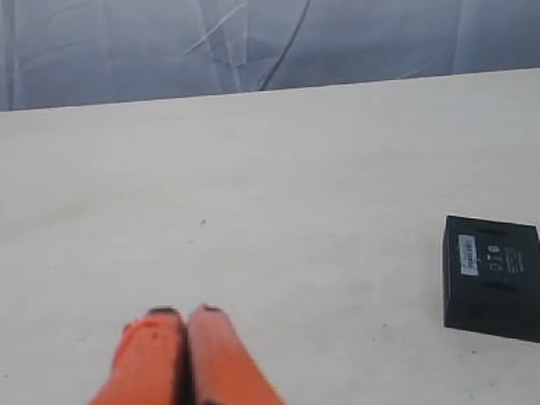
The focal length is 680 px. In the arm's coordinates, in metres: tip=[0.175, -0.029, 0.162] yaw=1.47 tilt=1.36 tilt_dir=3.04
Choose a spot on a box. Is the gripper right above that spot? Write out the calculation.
Box: pixel (495, 275)
Going straight down, the gripper lands: below the image
Error right in the image ~ 0.179 m
Error up in the image ~ 0.219 m
Image right, in the arm's axes = (cos(yaw), sin(yaw)) = (cos(1.47), sin(1.47)) = (0.101, 0.995)
Image up, in the arm's axes = (-sin(yaw), cos(yaw)) = (-0.995, 0.101)
Move = error right * image right + error up * image up = 0.179 * (0.101, 0.995) + 0.219 * (-0.995, 0.101) = (-0.200, 0.200) m
New position = tip + move = (0.175, -0.029) + (-0.200, 0.200) = (-0.025, 0.171) m
Length of the move = sqrt((-0.200)**2 + 0.200**2) = 0.283 m
Lined up (within 0.02 m)? 0.283 >= 0.02, so no
